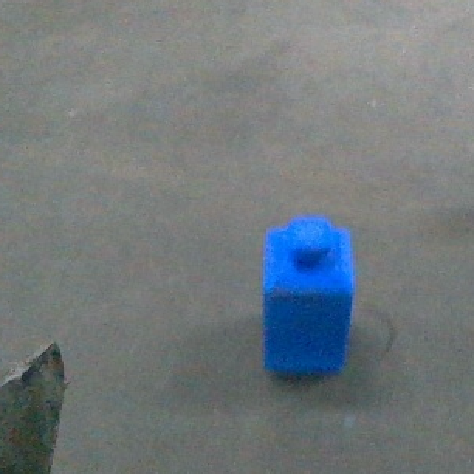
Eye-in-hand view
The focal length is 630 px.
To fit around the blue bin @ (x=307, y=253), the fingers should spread 1.8 inches.
